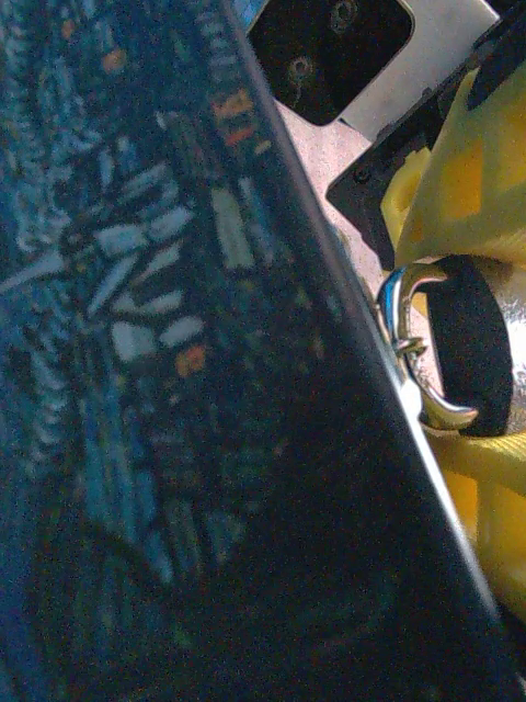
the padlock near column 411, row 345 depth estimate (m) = 0.071
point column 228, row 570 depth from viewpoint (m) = 0.065
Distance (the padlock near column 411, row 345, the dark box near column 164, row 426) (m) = 0.043
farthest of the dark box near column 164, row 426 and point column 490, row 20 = point column 490, row 20
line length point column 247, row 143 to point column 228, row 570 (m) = 0.068
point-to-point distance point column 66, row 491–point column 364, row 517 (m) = 0.049
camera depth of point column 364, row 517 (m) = 0.061
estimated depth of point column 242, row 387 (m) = 0.067
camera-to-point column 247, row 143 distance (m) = 0.071
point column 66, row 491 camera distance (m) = 0.072
